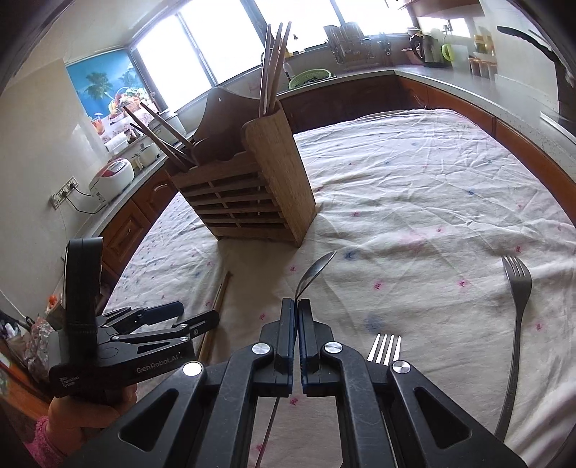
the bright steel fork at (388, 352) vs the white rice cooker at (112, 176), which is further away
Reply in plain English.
Depth comparison of the bright steel fork at (388, 352) and the white rice cooker at (112, 176): the farther is the white rice cooker.
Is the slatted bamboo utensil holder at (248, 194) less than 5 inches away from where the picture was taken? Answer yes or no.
No
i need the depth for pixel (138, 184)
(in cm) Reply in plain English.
Measured from the camera, pixel (138, 184) is 96.1 centimetres away.
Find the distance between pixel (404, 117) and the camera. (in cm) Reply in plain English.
Pixel (404, 117) has a depth from the camera of 38.5 centimetres.
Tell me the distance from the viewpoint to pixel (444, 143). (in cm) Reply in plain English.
Relative to the camera, pixel (444, 143) sits at a depth of 27.8 centimetres.
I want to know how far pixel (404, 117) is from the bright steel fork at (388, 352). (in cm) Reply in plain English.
Pixel (404, 117) and the bright steel fork at (388, 352) sit about 47.6 centimetres from each other.
